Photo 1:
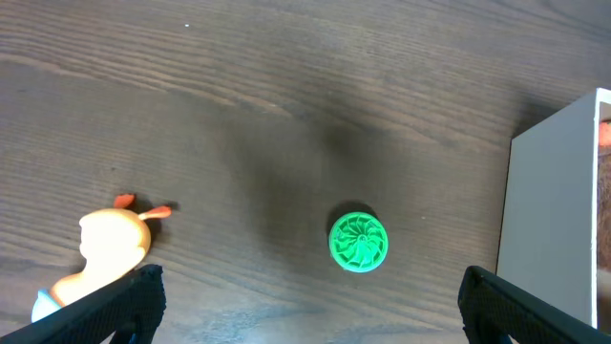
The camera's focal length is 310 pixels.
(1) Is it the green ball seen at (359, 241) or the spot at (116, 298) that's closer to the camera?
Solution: spot at (116, 298)
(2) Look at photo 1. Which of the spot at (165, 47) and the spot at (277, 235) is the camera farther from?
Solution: spot at (165, 47)
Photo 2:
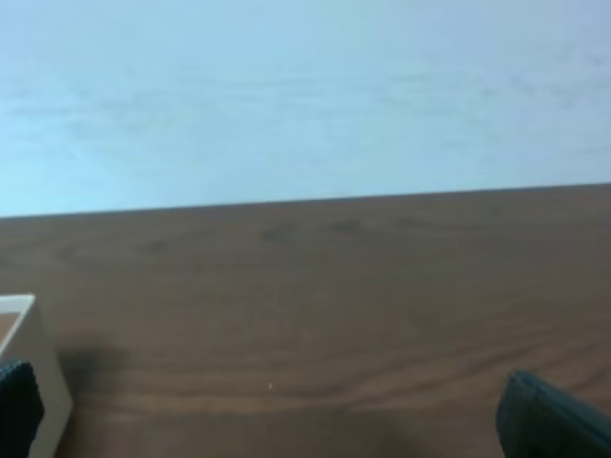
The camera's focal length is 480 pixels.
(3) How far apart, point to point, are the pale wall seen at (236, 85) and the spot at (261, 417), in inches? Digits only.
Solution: 14.8
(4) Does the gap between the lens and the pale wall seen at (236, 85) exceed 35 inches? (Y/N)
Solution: N
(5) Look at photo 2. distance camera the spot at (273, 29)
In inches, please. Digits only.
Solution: 20.9
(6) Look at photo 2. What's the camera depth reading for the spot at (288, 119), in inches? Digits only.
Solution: 22.9
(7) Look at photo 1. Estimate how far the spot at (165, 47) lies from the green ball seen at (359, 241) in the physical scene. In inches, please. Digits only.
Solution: 11.9
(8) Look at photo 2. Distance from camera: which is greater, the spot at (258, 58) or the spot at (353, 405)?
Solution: spot at (258, 58)
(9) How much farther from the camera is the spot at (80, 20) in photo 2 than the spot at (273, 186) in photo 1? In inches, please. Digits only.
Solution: 7.7
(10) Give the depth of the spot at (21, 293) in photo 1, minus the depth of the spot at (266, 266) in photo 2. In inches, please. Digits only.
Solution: -9.4
